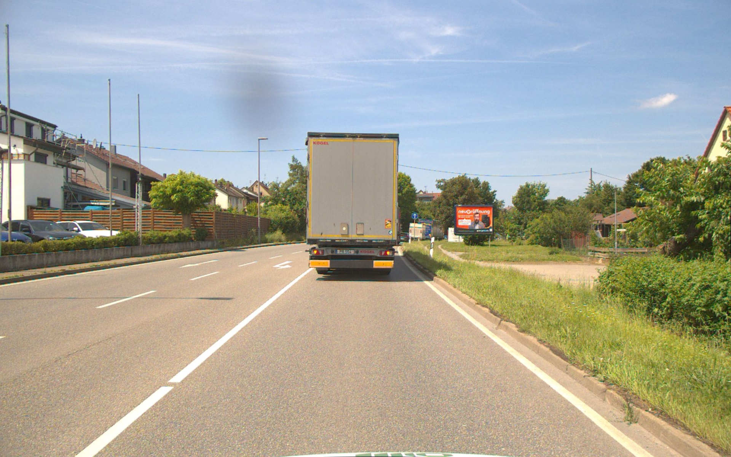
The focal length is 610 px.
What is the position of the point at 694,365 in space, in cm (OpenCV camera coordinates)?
(304, 126, 578)

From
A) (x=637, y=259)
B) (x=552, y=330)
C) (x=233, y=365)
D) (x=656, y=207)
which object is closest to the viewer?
(x=233, y=365)

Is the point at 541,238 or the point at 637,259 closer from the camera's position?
the point at 637,259

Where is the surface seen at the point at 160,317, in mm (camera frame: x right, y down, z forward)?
(-3543, 1479, 10298)

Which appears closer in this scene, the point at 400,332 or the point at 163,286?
the point at 400,332

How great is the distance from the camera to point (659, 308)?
453 inches

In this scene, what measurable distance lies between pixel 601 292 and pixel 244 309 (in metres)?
7.41

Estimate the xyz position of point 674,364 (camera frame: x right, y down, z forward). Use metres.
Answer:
(2.85, 1.25, 5.79)

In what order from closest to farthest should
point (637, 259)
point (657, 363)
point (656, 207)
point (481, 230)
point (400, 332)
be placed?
point (657, 363) < point (400, 332) < point (637, 259) < point (656, 207) < point (481, 230)

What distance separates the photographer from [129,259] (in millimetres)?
24750

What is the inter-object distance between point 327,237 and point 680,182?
874 cm

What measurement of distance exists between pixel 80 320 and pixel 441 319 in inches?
229

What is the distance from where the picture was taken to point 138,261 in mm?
23820

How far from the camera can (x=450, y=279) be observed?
15.5m

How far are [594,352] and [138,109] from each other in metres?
27.1

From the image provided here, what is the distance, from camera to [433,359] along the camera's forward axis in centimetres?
721

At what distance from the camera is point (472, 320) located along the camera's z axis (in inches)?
398

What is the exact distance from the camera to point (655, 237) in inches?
573

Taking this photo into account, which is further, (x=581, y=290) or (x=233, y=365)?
(x=581, y=290)

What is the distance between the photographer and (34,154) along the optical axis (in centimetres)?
4307

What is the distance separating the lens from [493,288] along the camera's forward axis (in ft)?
42.6

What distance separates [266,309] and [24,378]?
5360 millimetres

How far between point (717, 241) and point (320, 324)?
7690mm
